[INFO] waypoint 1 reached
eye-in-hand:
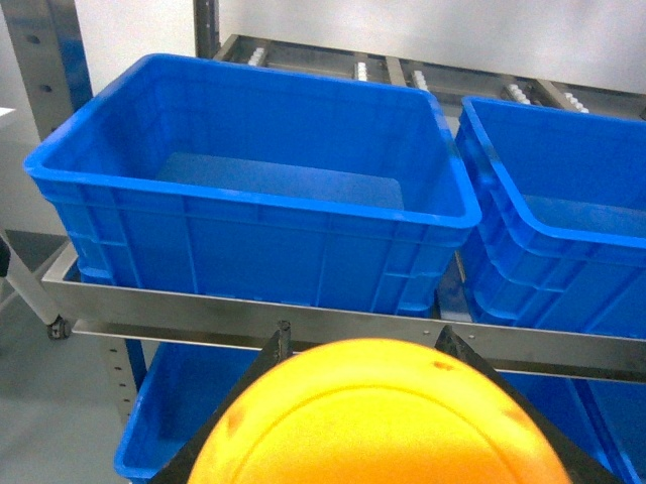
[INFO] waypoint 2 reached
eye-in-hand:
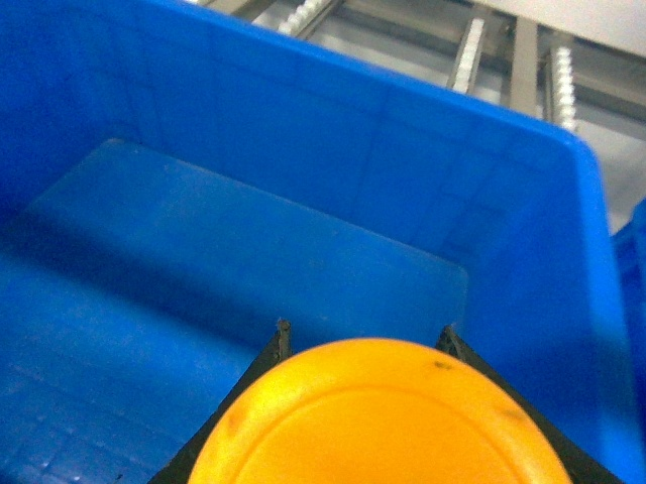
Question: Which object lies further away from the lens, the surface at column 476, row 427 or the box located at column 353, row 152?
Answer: Probably the box located at column 353, row 152.

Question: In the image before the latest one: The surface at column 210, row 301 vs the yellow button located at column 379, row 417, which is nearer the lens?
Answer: Closer: the yellow button located at column 379, row 417

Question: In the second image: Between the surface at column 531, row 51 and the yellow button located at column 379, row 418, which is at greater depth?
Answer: Looks like the surface at column 531, row 51.

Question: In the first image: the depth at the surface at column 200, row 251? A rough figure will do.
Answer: Looks like 41 centimetres.

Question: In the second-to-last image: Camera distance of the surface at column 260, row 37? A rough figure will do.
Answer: 111 centimetres, roughly.

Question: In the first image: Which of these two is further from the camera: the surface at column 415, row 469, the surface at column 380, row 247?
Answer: Looks like the surface at column 380, row 247.

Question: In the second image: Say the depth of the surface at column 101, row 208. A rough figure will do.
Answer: Close to 36 centimetres.

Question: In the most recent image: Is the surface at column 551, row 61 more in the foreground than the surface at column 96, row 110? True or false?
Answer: False.

